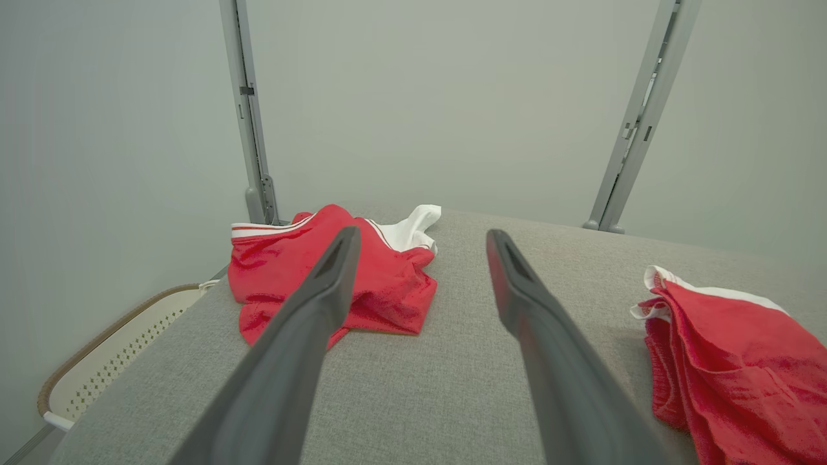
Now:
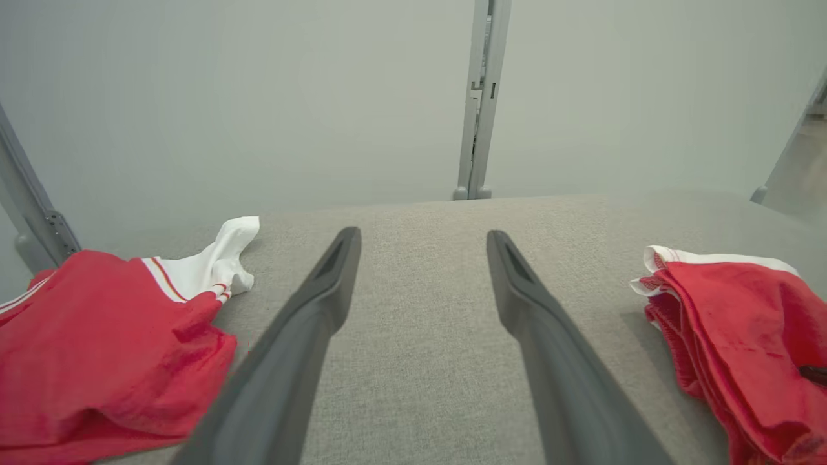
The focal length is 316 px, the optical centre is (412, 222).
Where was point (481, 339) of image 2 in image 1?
[618, 337]
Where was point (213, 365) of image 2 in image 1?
[426, 293]
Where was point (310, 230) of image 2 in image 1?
[471, 225]
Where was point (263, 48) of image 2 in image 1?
[445, 76]
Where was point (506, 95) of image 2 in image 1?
[662, 140]
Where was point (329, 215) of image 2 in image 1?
[484, 218]
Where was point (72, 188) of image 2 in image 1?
[281, 161]
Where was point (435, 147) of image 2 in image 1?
[575, 178]
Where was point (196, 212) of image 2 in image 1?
[358, 196]
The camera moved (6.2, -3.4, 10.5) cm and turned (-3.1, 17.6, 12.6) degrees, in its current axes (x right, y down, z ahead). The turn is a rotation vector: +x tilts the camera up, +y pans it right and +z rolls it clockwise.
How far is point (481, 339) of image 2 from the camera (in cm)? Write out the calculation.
Match in image 1: (618, 337)
Lens distortion: small
With the camera's turn undone = (618, 337) rotated by (3.1, -17.6, -12.6) degrees = (513, 273)
Shift in y = 273 - 339 = -66 px
Pixels from centre = 273 - 222 = 51 px
Depth = (focal length · move down - pixels from centre · move ahead) / shift = (316 · (-3.4) - 51 · 10.5) / (-66) = (-1074.4 - 535.5) / (-66) = -1609.9 / (-66) = 24.4 cm
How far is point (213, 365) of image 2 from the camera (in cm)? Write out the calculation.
Match in image 1: (426, 293)
Lens distortion: small
With the camera's turn undone = (426, 293) rotated by (3.1, -17.6, -12.6) degrees = (342, 283)
Shift in x = 342 - 213 = 129 px
Pixels from centre = 342 - 412 = -70 px
Depth = (focal length · move right - pixels from centre · move ahead) / shift = (316 · 6.2 - (-70) · 10.5) / 129 = (1959.2 - (-735)) / 129 = 2694.2 / 129 = 20.9 cm
